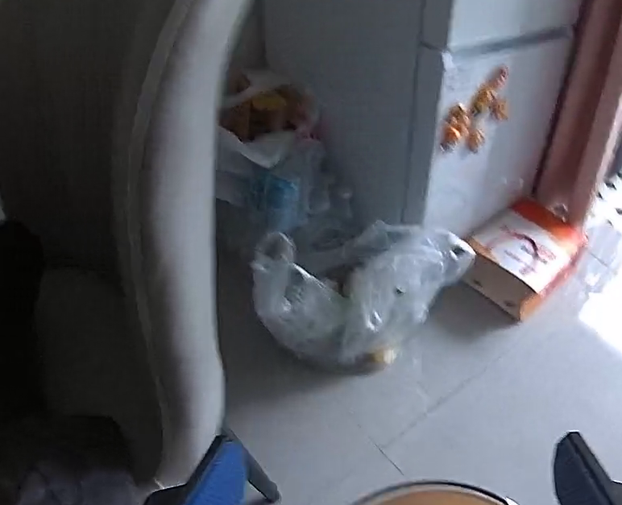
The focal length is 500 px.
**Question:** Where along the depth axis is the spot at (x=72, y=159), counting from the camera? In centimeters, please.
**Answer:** 50.0

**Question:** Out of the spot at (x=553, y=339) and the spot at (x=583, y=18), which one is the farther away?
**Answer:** spot at (x=553, y=339)

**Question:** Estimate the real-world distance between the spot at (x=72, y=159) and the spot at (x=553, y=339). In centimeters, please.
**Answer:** 99.6

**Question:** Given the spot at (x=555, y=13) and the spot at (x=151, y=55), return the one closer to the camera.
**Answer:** spot at (x=151, y=55)

